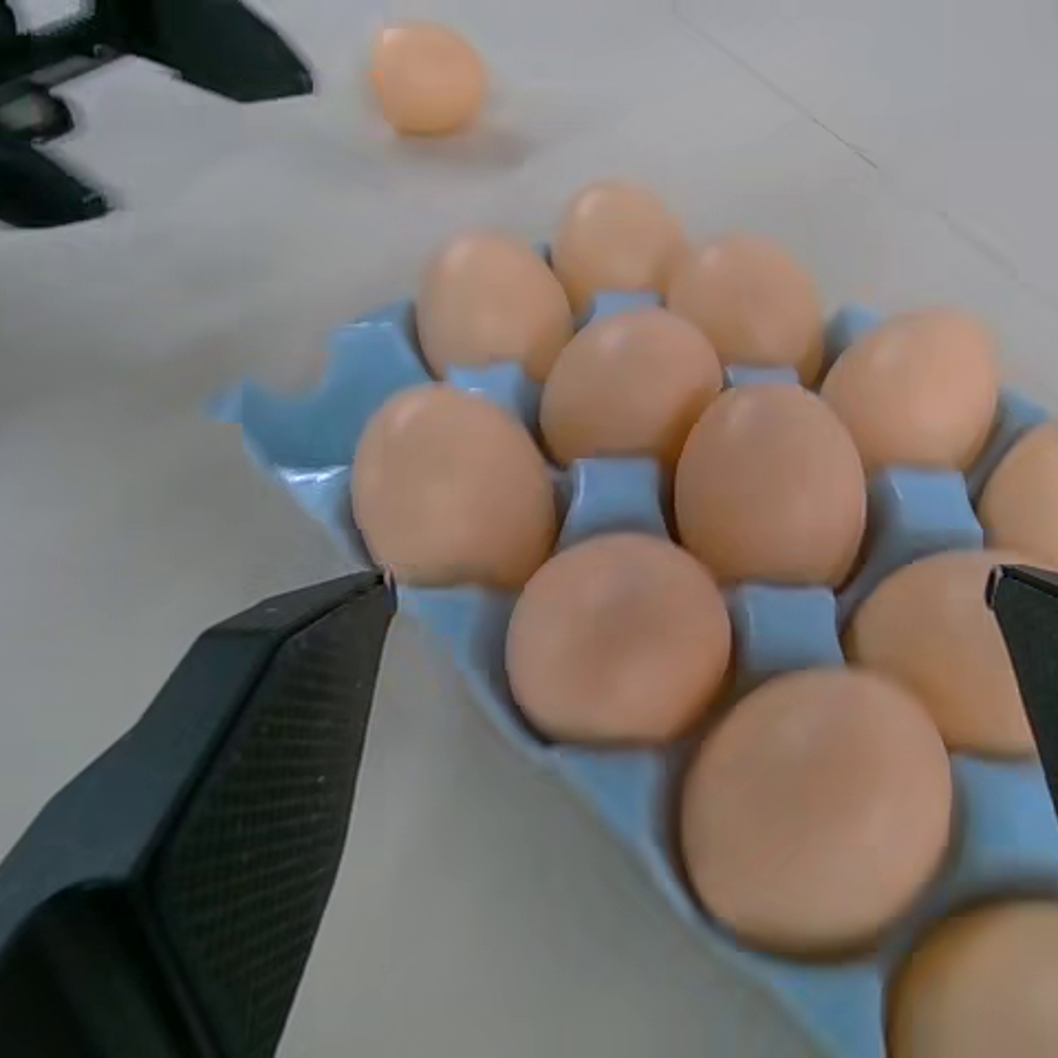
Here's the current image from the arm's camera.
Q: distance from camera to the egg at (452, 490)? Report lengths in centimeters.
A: approximately 17.7 cm
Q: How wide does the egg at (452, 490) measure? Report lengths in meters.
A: approximately 0.043 m
